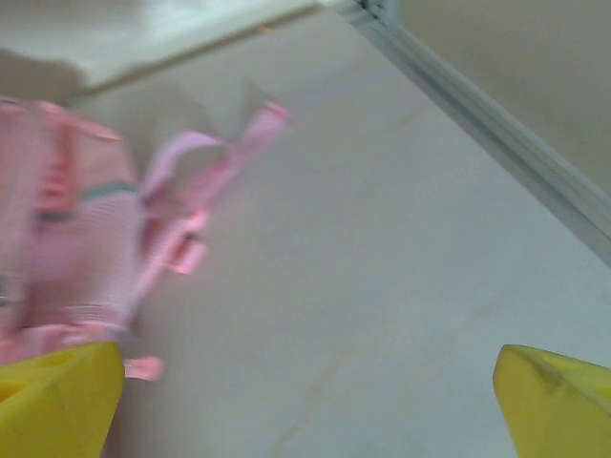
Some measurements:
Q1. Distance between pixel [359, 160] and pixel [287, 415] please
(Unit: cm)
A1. 19.9

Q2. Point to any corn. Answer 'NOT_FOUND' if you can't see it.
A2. NOT_FOUND

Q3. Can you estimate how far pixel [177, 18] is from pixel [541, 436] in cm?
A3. 48.8

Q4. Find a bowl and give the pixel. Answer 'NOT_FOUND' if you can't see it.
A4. NOT_FOUND

